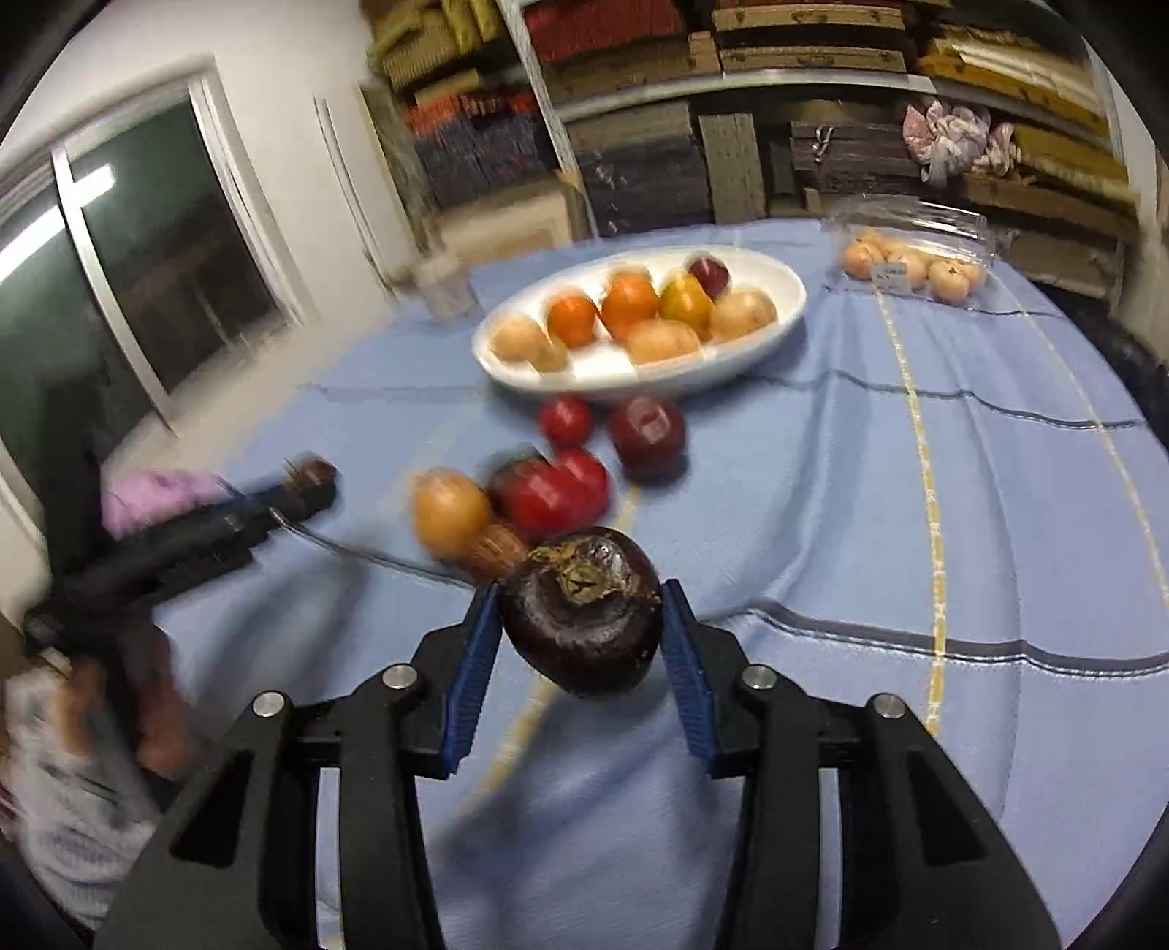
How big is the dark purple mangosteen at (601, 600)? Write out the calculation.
Real size ≈ 4.0 cm
Endpoints: (534, 668), (646, 556)
Apparent size = √((646 − 534)² + (668 − 556)²) = 158 px
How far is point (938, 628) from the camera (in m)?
0.123
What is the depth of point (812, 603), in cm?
15.3
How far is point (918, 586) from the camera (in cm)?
13.9
